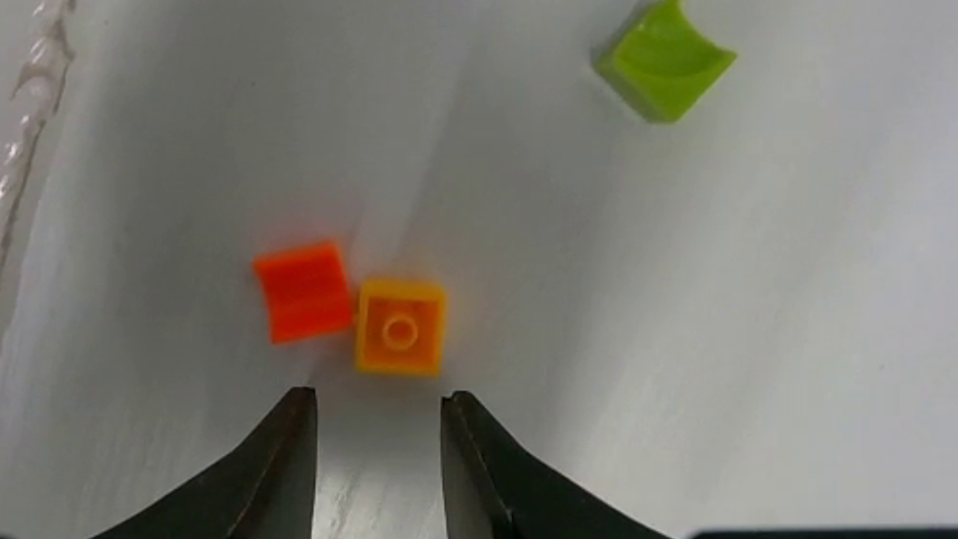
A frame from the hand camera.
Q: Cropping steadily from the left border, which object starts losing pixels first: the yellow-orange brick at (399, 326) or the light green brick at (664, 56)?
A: the yellow-orange brick
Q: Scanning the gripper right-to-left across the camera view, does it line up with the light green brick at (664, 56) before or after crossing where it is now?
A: before
